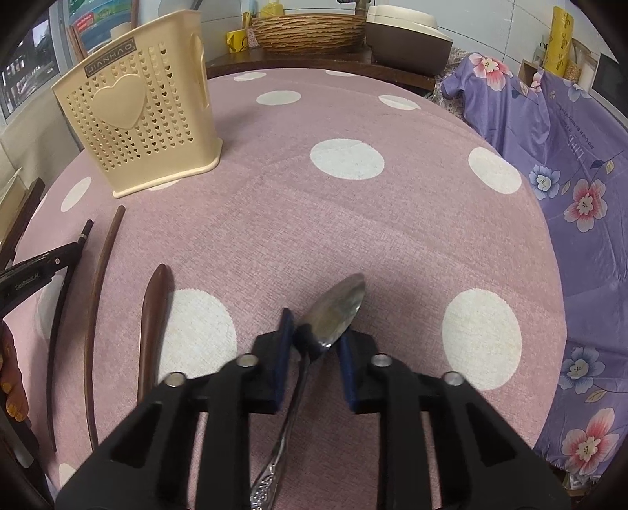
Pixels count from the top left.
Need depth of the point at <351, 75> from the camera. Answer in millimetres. 389 mm.
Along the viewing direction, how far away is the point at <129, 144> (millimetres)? 155 mm.
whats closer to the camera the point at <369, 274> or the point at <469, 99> The point at <369, 274>.
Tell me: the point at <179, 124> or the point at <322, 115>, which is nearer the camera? The point at <179, 124>.
